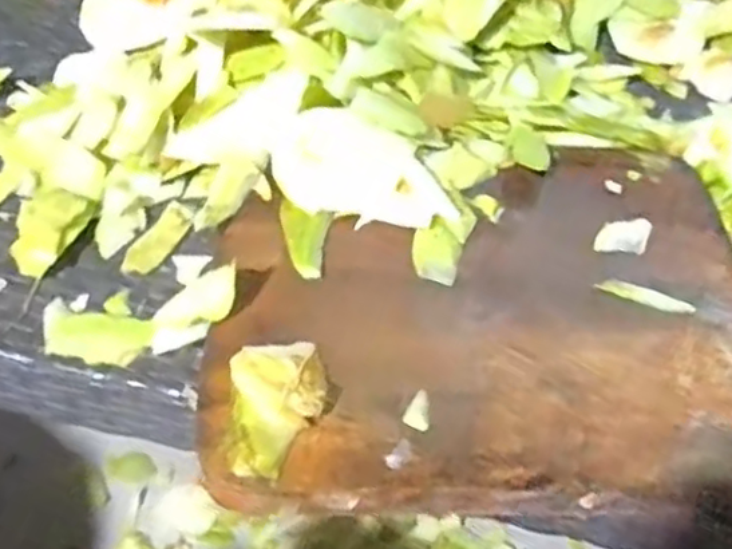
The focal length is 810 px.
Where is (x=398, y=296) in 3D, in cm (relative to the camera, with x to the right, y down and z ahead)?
(1.7, 1.1, 42.1)

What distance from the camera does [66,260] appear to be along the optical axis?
1.480ft

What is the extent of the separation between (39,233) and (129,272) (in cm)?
5.3

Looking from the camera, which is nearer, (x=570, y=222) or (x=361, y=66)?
(x=570, y=222)

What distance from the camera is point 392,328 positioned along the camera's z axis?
40.7cm

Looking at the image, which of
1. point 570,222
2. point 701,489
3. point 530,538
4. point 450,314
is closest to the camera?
point 701,489

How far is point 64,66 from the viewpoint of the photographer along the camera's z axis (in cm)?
55.5

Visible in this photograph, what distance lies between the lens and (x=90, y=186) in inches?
18.98

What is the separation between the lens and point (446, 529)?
3.493 feet

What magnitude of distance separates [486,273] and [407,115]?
118mm

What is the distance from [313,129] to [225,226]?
0.270 feet

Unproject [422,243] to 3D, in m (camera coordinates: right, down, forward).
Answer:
(0.030, -0.017, 0.439)

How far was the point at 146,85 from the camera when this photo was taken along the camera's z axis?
0.533 meters

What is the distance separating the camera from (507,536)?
109.0 centimetres

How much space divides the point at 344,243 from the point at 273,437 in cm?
12.6

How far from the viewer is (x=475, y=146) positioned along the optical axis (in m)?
0.496

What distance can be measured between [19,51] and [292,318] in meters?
0.311

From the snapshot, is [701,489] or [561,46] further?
[561,46]

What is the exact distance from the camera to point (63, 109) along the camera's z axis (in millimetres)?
517

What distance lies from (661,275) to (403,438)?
17.6 centimetres

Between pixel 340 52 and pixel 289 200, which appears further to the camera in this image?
pixel 340 52

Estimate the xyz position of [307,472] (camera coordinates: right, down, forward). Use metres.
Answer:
(-0.026, 0.086, 0.353)

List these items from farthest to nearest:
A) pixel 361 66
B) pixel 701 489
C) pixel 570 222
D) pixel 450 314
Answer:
pixel 361 66, pixel 570 222, pixel 450 314, pixel 701 489
